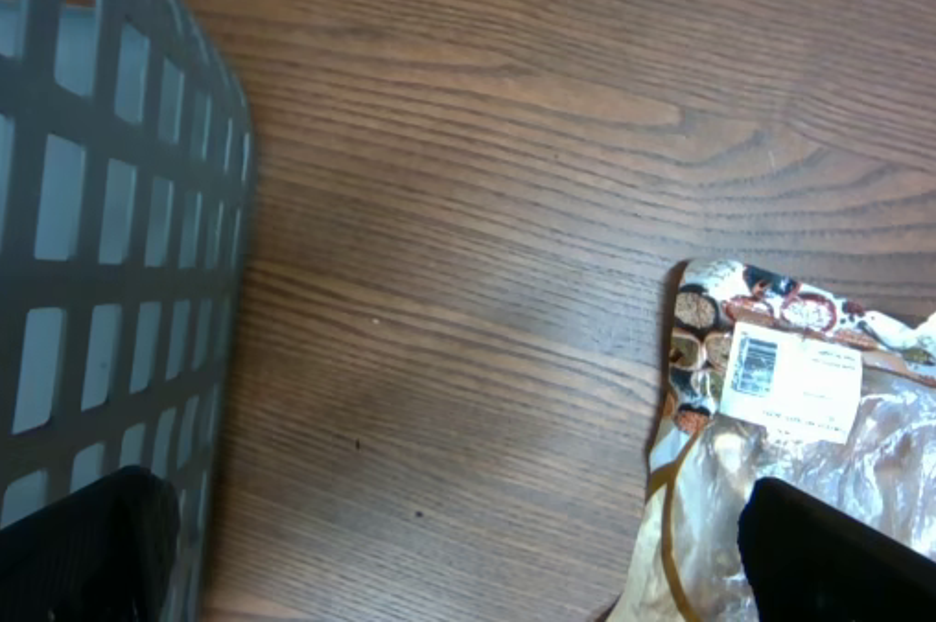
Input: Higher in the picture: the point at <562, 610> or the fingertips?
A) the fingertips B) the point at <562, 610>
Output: A
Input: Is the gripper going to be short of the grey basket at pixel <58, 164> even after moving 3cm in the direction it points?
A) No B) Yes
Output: B
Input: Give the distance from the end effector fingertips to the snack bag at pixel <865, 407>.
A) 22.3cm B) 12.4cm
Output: A
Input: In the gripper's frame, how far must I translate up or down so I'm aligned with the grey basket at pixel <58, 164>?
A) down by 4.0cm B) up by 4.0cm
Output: B
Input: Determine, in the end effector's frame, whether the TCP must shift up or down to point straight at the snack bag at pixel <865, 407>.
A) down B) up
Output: A
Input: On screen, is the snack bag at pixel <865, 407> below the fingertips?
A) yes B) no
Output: B
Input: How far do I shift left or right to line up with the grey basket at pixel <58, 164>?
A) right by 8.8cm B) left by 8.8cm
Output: B
